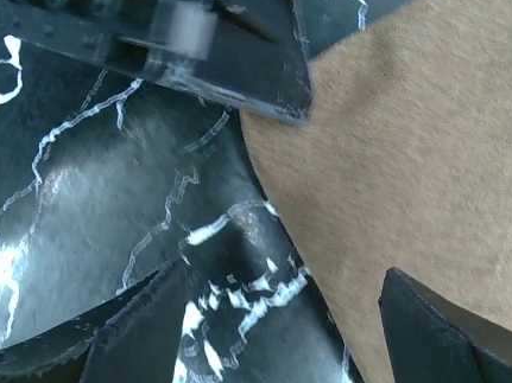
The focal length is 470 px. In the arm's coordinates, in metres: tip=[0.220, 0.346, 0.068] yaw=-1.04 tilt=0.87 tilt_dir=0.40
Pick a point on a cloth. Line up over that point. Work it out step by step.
Cloth: pixel (475, 154)
Going straight down, the gripper lands at: (261, 261)
Offset right in the picture ≈ 0.102 m
Offset up in the picture ≈ 0.048 m
Picture right, in the arm's axes = (cos(yaw), sin(yaw)) = (cos(-1.04), sin(-1.04)) = (0.506, -0.862)
Picture up, in the arm's axes = (-sin(yaw), cos(yaw)) = (0.862, 0.506)
Move = offset right * picture right + offset up * picture up = 0.102 * (0.506, -0.862) + 0.048 * (0.862, 0.506) = (0.093, -0.064) m
Goal = tip + move = (0.220, 0.346) + (0.093, -0.064) = (0.313, 0.282) m
Length of the move = sqrt(0.093^2 + (-0.064)^2) = 0.113 m
Lined up to begin with (within 0.02 m)? 0.113 >= 0.02, so no
